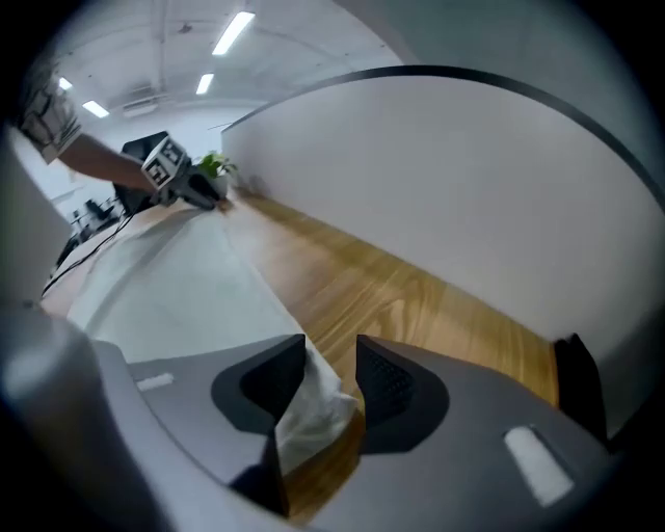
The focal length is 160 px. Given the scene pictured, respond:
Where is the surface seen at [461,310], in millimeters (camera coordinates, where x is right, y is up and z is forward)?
(149, -58, 147)

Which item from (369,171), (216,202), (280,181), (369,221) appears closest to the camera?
(369,171)

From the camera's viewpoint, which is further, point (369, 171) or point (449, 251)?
point (369, 171)

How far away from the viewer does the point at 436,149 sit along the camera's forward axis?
0.430 ft

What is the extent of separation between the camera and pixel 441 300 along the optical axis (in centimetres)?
15.9

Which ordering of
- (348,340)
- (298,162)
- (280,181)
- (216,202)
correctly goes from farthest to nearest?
(216,202) → (280,181) → (298,162) → (348,340)

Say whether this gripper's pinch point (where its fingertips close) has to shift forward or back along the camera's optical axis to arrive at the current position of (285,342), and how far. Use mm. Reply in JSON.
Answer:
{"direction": "back", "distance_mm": 20}

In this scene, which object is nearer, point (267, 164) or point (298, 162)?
point (298, 162)

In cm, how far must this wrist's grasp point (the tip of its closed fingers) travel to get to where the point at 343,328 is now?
3.0

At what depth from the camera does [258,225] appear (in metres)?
0.278

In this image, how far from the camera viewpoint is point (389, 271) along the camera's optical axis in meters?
0.195

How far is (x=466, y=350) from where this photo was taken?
109mm

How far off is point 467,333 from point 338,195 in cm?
25.9

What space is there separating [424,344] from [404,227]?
146mm

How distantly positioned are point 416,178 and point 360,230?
0.116 m

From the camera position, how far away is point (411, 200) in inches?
6.97

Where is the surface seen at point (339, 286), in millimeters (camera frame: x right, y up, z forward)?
(7, -29, 172)

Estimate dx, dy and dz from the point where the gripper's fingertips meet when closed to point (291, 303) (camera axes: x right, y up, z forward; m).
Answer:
(-0.033, 0.010, 0.041)

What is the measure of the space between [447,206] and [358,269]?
13.1cm

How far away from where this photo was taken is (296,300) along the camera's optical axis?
5.96 inches

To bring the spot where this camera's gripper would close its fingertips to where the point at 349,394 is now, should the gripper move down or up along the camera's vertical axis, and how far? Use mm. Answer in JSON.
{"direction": "down", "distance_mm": 45}

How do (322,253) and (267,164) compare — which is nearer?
(322,253)

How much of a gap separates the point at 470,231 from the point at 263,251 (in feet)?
0.872

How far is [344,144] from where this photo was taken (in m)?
0.202

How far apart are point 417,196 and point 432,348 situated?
0.167 m

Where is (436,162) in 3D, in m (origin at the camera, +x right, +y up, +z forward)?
(0.115, 0.108, 0.138)

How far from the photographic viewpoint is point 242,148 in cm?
41.1
